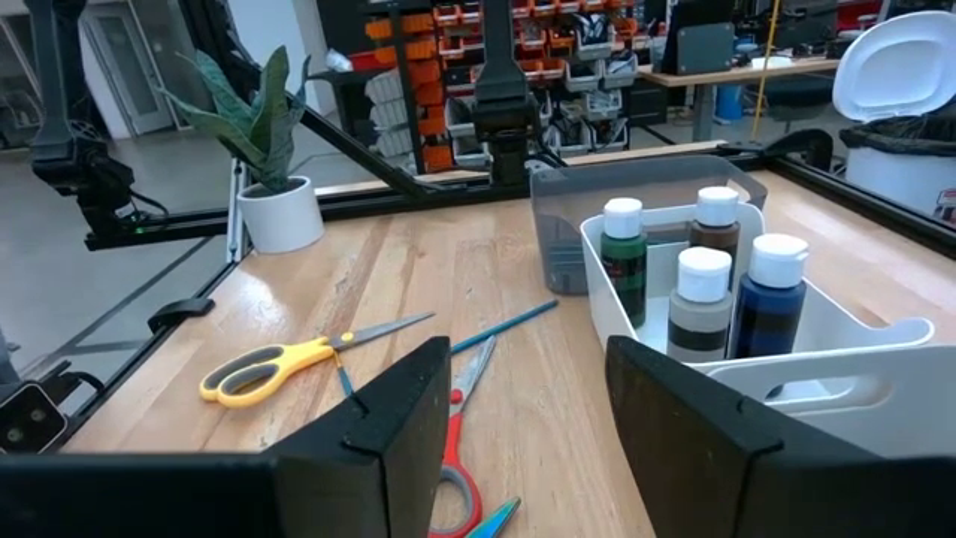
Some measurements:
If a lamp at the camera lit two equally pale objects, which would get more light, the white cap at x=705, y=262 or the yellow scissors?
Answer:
the white cap
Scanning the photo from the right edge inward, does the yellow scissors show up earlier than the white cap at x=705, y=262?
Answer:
no
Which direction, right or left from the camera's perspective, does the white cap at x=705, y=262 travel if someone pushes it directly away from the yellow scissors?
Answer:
right
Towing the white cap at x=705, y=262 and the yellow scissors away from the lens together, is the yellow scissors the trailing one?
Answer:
no
